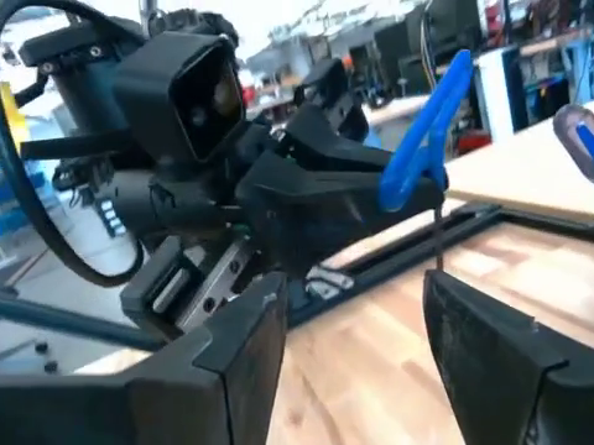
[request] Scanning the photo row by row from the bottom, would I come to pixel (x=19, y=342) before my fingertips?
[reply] yes
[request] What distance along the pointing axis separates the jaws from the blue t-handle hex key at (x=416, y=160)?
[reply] 6 centimetres
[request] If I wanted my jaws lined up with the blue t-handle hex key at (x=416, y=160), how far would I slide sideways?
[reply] right 3 centimetres
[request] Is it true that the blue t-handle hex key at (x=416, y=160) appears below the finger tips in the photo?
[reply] no
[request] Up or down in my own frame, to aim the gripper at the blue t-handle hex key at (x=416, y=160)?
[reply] up
